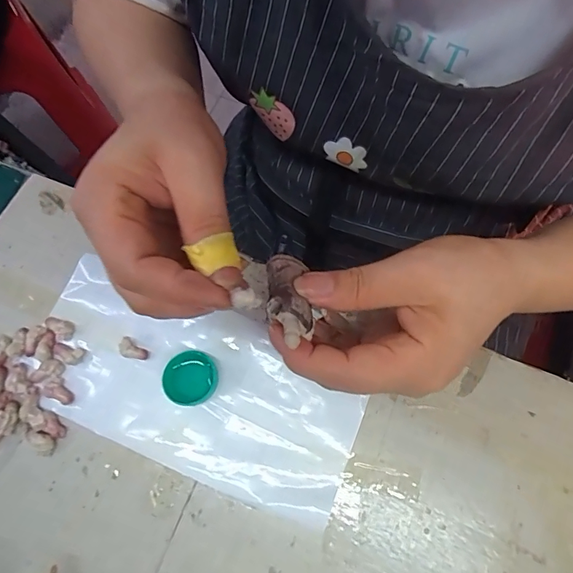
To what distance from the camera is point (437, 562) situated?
244 millimetres

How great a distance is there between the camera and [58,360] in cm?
27.7

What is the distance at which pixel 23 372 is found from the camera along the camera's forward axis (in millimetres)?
278

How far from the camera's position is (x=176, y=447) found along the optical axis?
265 mm

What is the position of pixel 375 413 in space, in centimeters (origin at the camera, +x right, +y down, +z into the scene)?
(5.6, 7.9, 27.0)

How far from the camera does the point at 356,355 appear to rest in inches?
7.27

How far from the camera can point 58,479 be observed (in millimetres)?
263

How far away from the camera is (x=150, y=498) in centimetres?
25.9

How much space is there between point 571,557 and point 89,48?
45.0 cm

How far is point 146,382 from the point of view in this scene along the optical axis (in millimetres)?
279

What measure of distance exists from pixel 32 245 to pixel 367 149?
0.248 metres

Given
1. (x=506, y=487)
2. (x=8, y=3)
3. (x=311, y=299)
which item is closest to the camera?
(x=311, y=299)

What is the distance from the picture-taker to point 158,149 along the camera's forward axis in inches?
7.39

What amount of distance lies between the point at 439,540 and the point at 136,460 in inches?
7.15

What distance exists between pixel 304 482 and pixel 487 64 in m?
0.258

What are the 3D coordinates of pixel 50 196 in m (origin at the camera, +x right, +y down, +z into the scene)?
(-0.173, -0.067, 0.316)

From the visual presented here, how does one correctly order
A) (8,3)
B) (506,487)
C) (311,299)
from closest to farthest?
(311,299)
(506,487)
(8,3)

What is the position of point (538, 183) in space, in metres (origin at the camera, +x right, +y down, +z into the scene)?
(0.158, -0.065, 0.254)

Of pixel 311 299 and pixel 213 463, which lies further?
pixel 213 463

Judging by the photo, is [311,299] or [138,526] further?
[138,526]

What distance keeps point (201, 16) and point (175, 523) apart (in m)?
0.316

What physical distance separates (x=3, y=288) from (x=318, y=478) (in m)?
0.242

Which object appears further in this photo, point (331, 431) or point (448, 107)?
point (331, 431)
